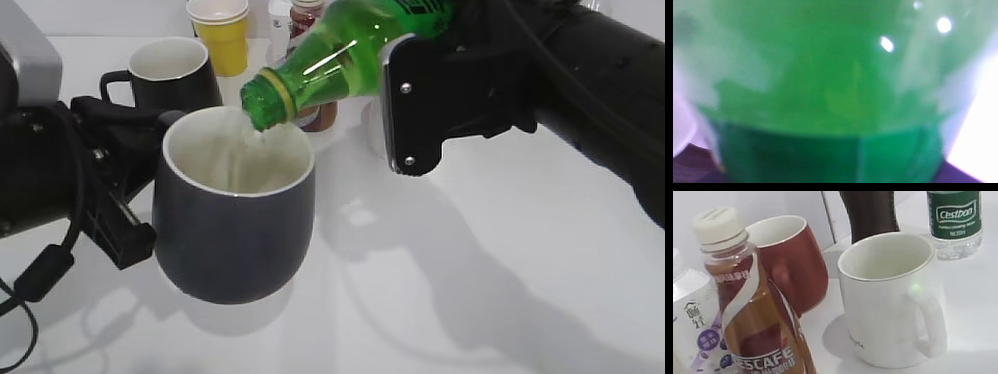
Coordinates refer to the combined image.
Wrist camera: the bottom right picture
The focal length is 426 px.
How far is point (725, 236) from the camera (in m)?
0.272
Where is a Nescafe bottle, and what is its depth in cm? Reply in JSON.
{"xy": [759, 330], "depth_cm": 30.2}
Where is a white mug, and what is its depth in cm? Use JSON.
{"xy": [889, 299], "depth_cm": 32.4}
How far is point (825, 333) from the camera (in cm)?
42.9
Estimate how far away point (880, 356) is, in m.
0.360
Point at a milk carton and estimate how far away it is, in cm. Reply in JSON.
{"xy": [681, 321], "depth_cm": 34.9}
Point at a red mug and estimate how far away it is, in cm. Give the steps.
Pixel: (789, 259)
Edges: (771, 218), (817, 305)
Span in the image = sqrt((817 - 771)**2 + (305 - 218)**2) = 98 px
Physical span ~ 10.8 cm
Depth = focal length * physical span / span in the image = 426 * 10.8 / 98 = 46.9 cm
